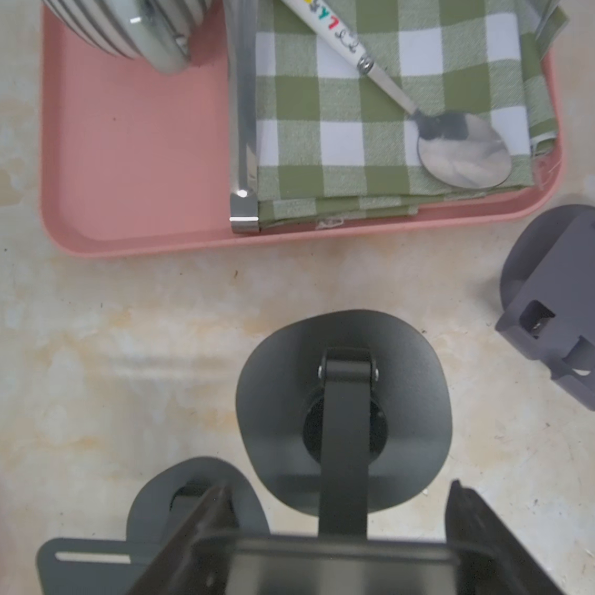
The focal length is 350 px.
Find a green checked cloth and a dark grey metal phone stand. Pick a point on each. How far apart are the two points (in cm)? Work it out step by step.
Green checked cloth: at (457, 28), depth: about 19.9 cm
Dark grey metal phone stand: at (587, 280), depth: about 17.9 cm
Offset across the image: about 14.6 cm
Depth offset = 19.9 - 17.9 = 2.0 cm
Total distance = sqrt(offset across the image^2 + depth offset^2) = sqrt(14.6^2 + 2.0^2) = 14.7 cm
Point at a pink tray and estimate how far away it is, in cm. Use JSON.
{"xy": [135, 127], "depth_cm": 22.3}
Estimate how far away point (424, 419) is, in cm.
14.0
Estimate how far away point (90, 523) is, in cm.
20.5
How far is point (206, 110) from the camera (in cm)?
22.0
